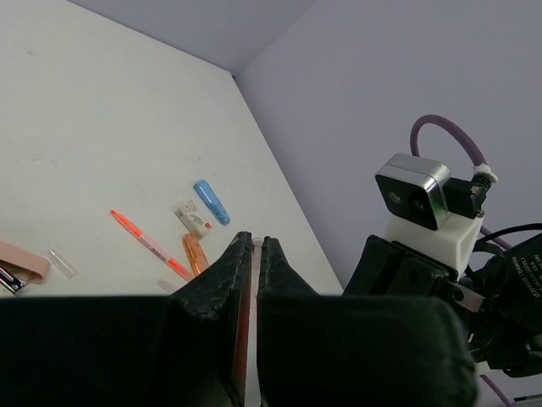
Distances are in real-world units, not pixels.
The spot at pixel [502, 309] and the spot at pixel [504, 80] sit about 584mm from each other.
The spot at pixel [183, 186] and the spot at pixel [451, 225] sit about 414mm from each other.
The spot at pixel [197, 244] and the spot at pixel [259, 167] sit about 331mm from each other.
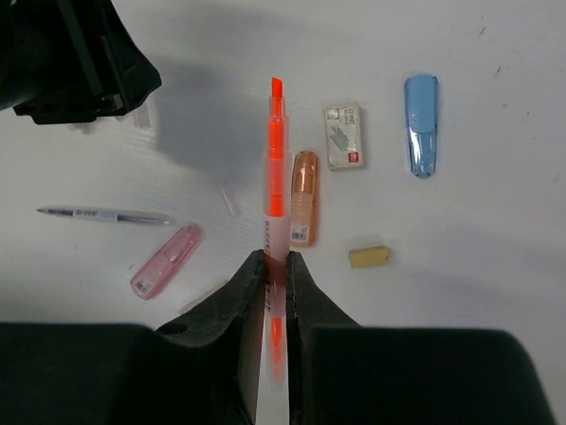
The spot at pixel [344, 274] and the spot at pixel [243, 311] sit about 257mm from each other.
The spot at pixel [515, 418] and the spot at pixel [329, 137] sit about 301mm from each other.
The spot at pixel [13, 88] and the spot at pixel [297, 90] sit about 213mm from each other.
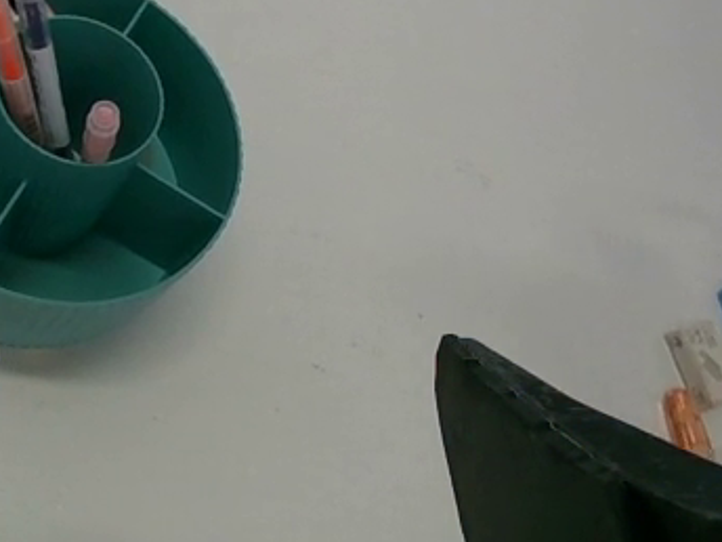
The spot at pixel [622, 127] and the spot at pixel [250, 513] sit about 418mm from each other.
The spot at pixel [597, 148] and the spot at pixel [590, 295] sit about 120mm from each other.
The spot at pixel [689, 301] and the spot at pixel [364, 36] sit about 297mm from each other.
